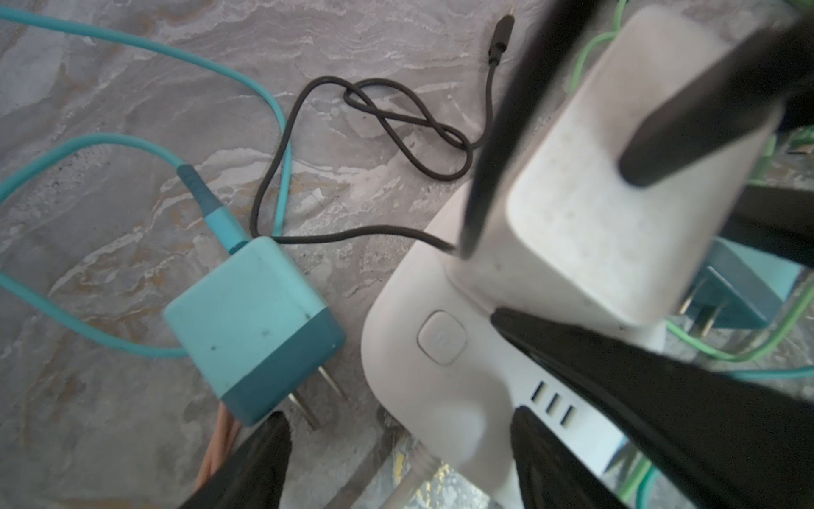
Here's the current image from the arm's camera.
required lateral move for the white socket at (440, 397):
Right
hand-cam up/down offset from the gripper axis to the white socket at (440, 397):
Up by 0.006 m
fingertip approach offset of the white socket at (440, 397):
0.005 m
